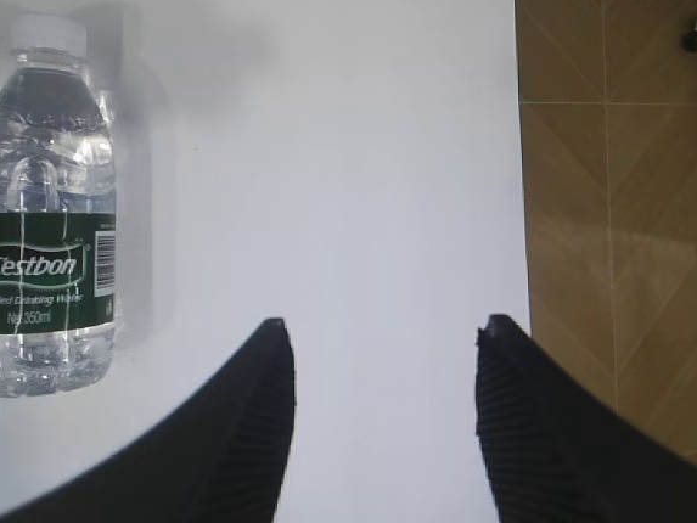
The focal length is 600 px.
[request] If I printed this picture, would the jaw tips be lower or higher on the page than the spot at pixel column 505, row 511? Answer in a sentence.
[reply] In the picture, the jaw tips appear higher than the spot at pixel column 505, row 511.
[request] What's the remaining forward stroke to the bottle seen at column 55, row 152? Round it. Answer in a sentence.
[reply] The forward offset of the bottle seen at column 55, row 152 from the gripper's fingertips along the approach axis is 17 centimetres.
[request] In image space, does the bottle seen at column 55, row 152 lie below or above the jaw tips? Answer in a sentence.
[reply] In the camera image, the bottle seen at column 55, row 152 is above the jaw tips.
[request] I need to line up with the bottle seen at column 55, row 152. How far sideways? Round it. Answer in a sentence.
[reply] I need to move sideways to line up with the bottle seen at column 55, row 152, and the move is 15 centimetres to the left.
